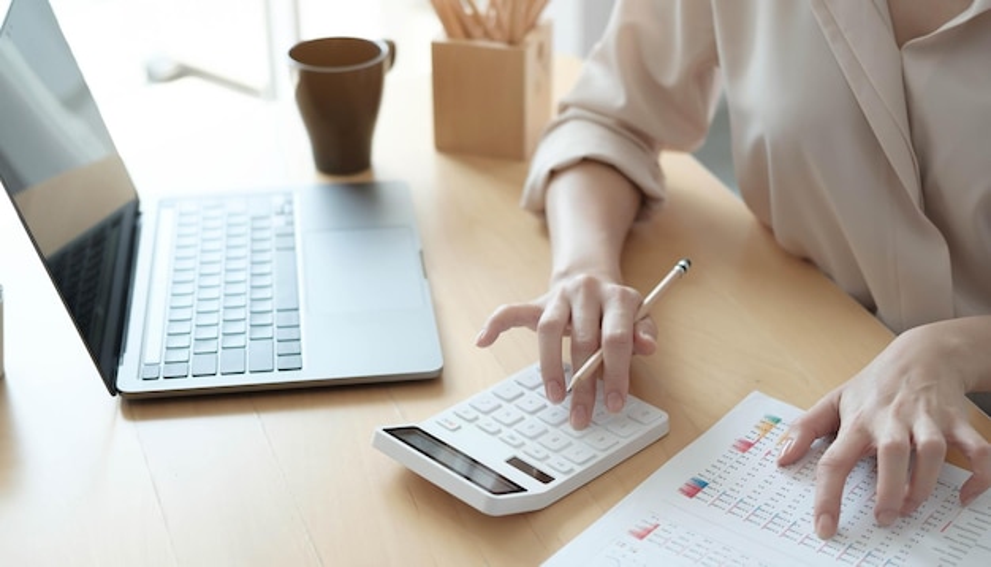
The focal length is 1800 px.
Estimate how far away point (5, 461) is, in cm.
110.5
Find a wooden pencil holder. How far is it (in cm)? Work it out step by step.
Location: (491, 95)
Endpoints: (440, 149), (550, 24)
Span in the image = √((550 − 440)² + (149 − 24)²) = 167 px
Real span ≈ 13.7 cm
Depth = focal length × real span / span in the image = 1800 × 13.7 / 167 = 147.7 cm
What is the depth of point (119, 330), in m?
1.21
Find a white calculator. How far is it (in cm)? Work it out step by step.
Location: (518, 444)
Endpoints: (375, 447), (667, 431)
Span in the image = √((667 − 375)² + (447 − 431)²) = 292 px
Real span ≈ 17.9 cm
Depth = focal length × real span / span in the image = 1800 × 17.9 / 292 = 110.3 cm
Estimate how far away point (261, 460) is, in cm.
110.6
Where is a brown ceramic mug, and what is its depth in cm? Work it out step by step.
Location: (341, 97)
Endpoints: (339, 175), (342, 38)
Span in the image = √((342 − 339)² + (175 − 38)²) = 137 px
Real span ≈ 10.8 cm
Depth = focal length × real span / span in the image = 1800 × 10.8 / 137 = 141.9 cm
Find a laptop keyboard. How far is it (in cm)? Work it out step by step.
Location: (230, 292)
Endpoints: (205, 376), (258, 197)
Span in the image = √((258 − 205)² + (376 − 197)²) = 187 px
Real span ≈ 13.1 cm
Depth = focal length × real span / span in the image = 1800 × 13.1 / 187 = 126.1 cm
